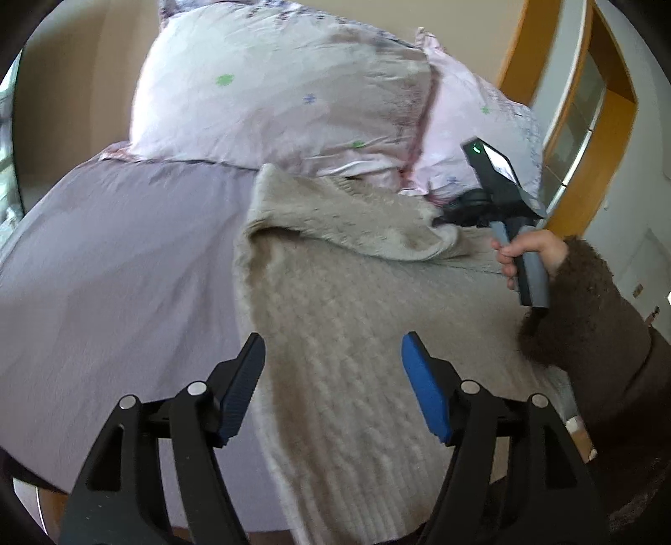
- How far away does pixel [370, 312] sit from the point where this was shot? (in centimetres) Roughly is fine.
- 22 centimetres
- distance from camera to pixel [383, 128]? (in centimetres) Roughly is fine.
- 39 centimetres
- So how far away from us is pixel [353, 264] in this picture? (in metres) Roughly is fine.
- 0.26 metres
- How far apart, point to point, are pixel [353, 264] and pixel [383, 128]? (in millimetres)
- 280 millimetres
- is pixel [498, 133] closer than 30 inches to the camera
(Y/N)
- Y
